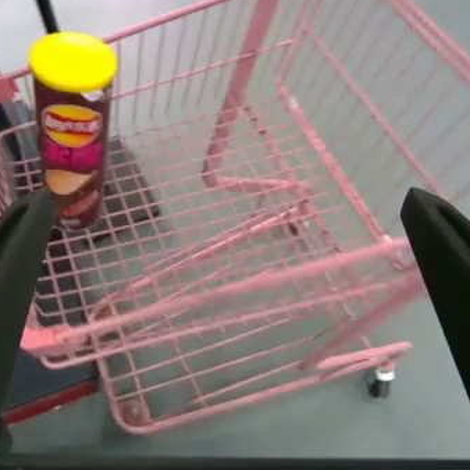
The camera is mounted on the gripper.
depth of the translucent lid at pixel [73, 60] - 36.8 cm
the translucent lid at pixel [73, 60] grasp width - 6.7 cm
